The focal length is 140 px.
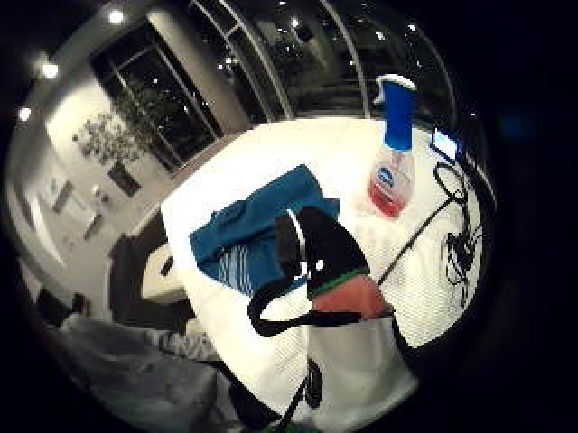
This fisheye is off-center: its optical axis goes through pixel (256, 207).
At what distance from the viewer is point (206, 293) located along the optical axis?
11.35 inches

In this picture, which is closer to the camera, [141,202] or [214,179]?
[214,179]

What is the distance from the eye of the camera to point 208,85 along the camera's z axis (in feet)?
5.674

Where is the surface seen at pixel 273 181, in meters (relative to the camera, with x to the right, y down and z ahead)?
(0.047, -0.070, 0.375)

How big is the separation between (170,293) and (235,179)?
837mm

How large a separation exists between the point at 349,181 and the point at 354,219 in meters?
0.123

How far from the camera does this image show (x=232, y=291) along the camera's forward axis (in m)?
0.270

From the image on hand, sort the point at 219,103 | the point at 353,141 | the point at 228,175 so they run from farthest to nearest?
the point at 219,103 → the point at 228,175 → the point at 353,141

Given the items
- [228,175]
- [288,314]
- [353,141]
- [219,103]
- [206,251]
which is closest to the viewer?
[288,314]

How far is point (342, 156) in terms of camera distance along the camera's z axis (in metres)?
0.400

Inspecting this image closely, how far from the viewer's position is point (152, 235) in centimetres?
191.7

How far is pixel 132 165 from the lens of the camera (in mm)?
1939

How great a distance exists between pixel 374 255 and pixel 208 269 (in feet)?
1.155

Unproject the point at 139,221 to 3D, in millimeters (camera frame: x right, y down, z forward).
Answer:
(-2377, 294, 2315)

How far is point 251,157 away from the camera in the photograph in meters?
0.657

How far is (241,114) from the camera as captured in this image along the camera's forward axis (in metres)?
2.233

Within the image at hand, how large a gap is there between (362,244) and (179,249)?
0.523 m

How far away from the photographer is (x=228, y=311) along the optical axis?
0.792 ft

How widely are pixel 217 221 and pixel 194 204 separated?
276 millimetres

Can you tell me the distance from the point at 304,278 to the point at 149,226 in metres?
2.922

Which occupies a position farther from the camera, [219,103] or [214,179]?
[219,103]

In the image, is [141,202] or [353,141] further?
[141,202]

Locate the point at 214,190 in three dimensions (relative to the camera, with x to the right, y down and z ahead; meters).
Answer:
(-0.186, -0.073, 0.599)
